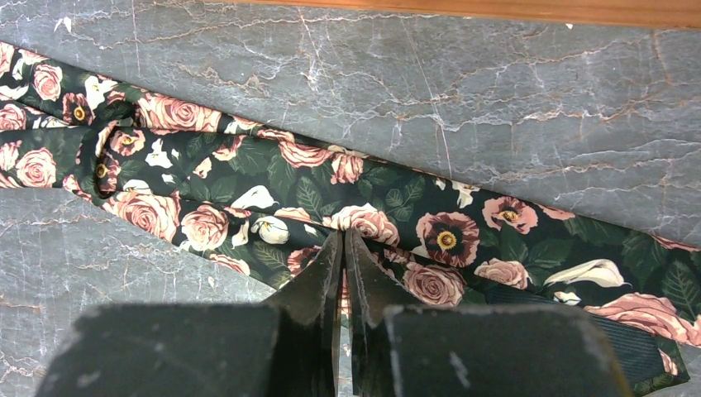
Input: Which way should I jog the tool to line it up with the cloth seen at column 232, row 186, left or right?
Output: left
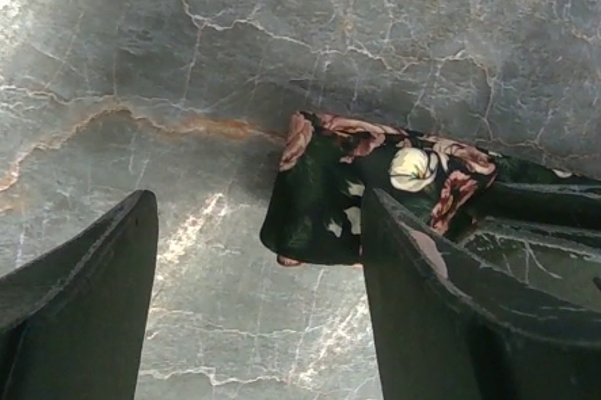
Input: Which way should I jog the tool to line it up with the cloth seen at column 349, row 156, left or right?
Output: right
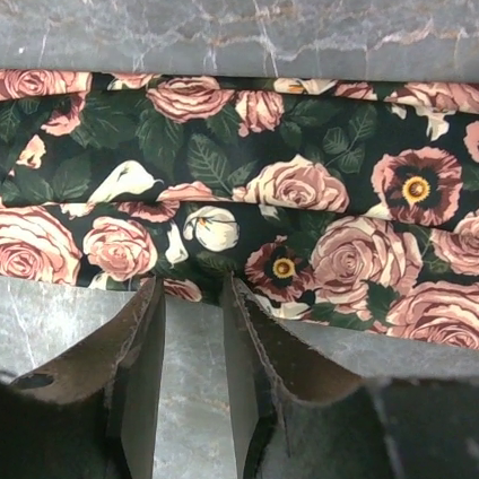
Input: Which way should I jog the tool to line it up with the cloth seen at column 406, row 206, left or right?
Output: right
